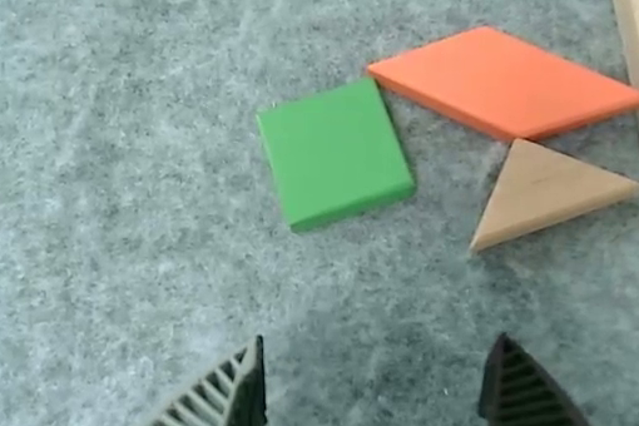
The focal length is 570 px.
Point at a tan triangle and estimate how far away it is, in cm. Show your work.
Location: (549, 193)
Opposite edges: (530, 142), (558, 221)
Size in the image = √((558 - 530)² + (221 - 142)²) = 84 px
Real size ≈ 2.1 cm
Depth = focal length × real size / size in the image = 570 × 2.1 / 84 = 14.2 cm
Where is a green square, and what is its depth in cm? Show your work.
Location: (336, 152)
Opposite edges: (272, 174), (396, 133)
Size in the image = √((396 - 272)² + (174 - 133)²) = 131 px
Real size ≈ 3.3 cm
Depth = focal length × real size / size in the image = 570 × 3.3 / 131 = 14.4 cm
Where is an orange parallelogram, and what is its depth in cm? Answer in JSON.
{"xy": [505, 82], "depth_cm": 14.7}
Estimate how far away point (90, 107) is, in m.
0.158
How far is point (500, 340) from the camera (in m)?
0.120
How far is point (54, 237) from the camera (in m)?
0.151
